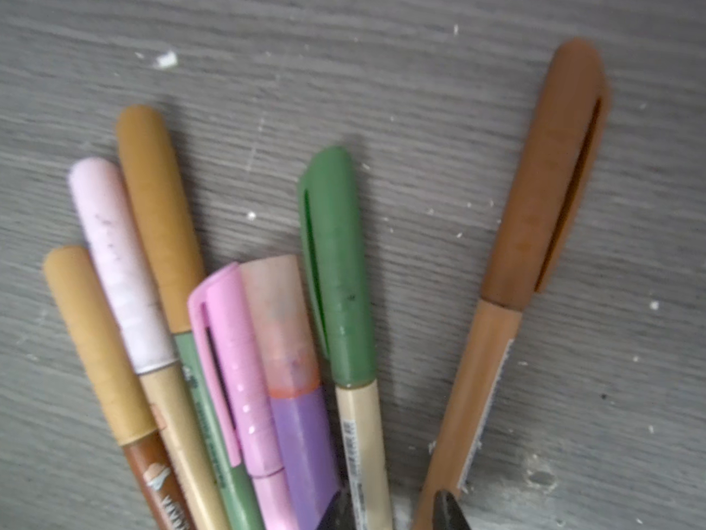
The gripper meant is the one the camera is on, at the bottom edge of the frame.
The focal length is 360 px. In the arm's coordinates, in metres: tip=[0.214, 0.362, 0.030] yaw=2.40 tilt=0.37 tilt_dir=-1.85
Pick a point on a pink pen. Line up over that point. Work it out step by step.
Pink pen: pixel (217, 305)
Going straight down, the gripper lands at: (413, 469)
Gap right in the picture ≈ -0.052 m
Gap up in the picture ≈ 0.048 m
Picture right, in the arm's axes = (cos(yaw), sin(yaw)) = (cos(2.40), sin(2.40)) = (-0.737, 0.675)
Picture up, in the arm's axes = (-sin(yaw), cos(yaw)) = (-0.675, -0.737)
Move = gap right × picture right + gap up × picture up = -0.052 × (-0.737, 0.675) + 0.048 × (-0.675, -0.737) = (0.006, -0.070) m
Goal = tip + move = (0.214, 0.362) + (0.006, -0.070) = (0.220, 0.292) m
Length of the move = √(0.006² + (-0.070)²) = 0.070 m
Lined up already (within 0.02 m)? 0.070 ≥ 0.02, so no
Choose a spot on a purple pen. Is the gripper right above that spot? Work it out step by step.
Purple pen: pixel (278, 314)
Going straight down, the gripper lands at: (413, 469)
Gap right in the picture ≈ -0.035 m
Gap up in the picture ≈ 0.046 m
Picture right, in the arm's axes = (cos(yaw), sin(yaw)) = (cos(2.40), sin(2.40)) = (-0.737, 0.675)
Picture up, in the arm's axes = (-sin(yaw), cos(yaw)) = (-0.675, -0.737)
Move = gap right × picture right + gap up × picture up = -0.035 × (-0.737, 0.675) + 0.046 × (-0.675, -0.737) = (-0.005, -0.058) m
Goal = tip + move = (0.214, 0.362) + (-0.005, -0.058) = (0.209, 0.304) m
Length of the move = √((-0.005)² + (-0.058)²) = 0.058 m
Lined up (within 0.02 m)? 0.058 ≥ 0.02, so no
